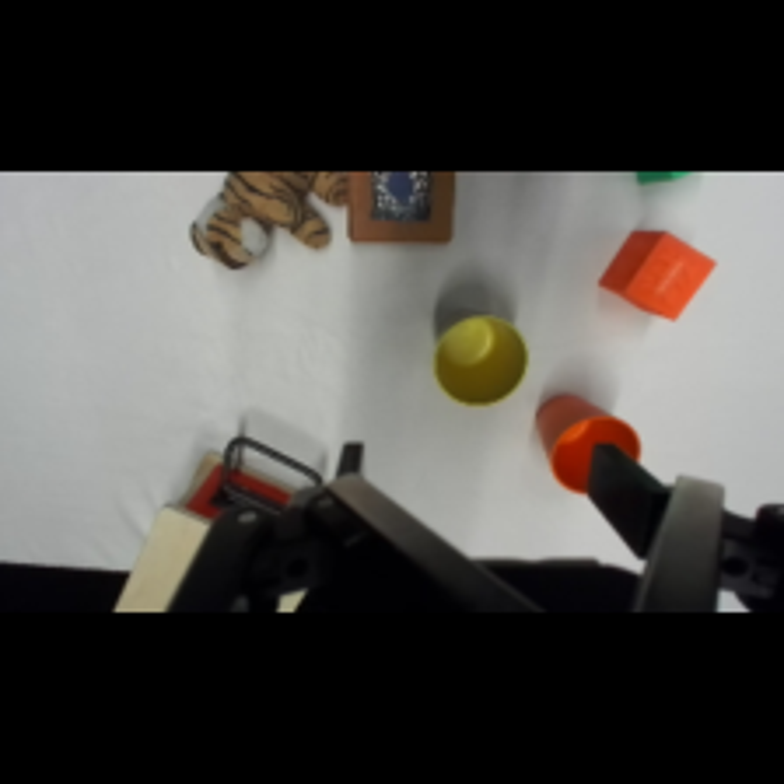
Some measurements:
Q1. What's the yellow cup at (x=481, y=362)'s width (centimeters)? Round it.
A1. About 8cm across.

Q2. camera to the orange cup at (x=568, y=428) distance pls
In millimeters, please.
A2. Approximately 381mm.

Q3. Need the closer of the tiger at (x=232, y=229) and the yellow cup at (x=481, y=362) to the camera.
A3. Going with the tiger.

